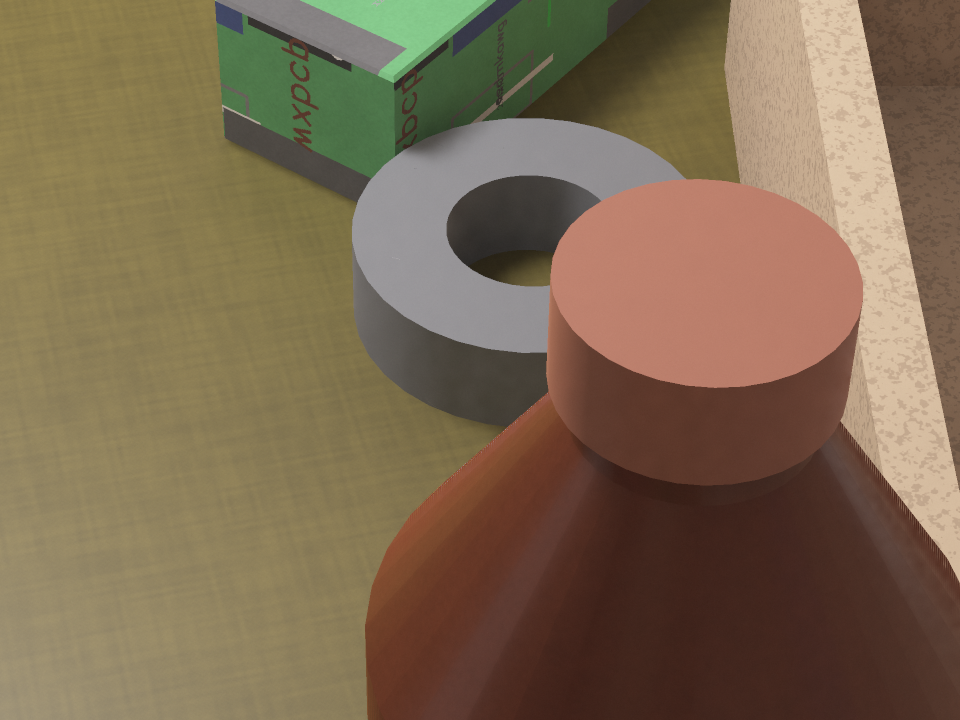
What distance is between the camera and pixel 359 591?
44.5cm

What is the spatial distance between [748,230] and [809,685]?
0.046 meters

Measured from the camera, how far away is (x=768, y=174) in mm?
484

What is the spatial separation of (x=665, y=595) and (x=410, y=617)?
0.034 meters

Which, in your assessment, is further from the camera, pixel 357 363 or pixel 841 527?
pixel 357 363

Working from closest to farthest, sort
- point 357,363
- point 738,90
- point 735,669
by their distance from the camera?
1. point 735,669
2. point 357,363
3. point 738,90

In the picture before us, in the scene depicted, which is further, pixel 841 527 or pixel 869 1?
pixel 869 1

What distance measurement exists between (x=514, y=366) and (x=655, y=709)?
0.692 feet

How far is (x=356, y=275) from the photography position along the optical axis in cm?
48.3

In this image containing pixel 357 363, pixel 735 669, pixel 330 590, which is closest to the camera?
pixel 735 669

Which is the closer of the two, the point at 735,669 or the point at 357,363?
the point at 735,669

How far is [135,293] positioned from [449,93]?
0.241 ft

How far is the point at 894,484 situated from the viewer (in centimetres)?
36.2

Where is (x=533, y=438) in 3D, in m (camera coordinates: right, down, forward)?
(0.005, 0.008, 0.265)

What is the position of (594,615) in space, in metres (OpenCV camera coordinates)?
(0.011, 0.025, 0.256)

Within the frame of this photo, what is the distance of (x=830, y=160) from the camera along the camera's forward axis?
0.414m

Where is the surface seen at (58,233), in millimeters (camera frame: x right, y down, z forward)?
(-83, -25, 512)

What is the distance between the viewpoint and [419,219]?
48.8 cm

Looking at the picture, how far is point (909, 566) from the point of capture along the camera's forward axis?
0.887ft

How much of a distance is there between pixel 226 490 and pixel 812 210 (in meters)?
0.116

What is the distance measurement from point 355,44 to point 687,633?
10.37 inches

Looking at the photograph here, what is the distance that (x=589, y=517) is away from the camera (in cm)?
25.6

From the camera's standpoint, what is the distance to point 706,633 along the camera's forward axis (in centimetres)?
25.4
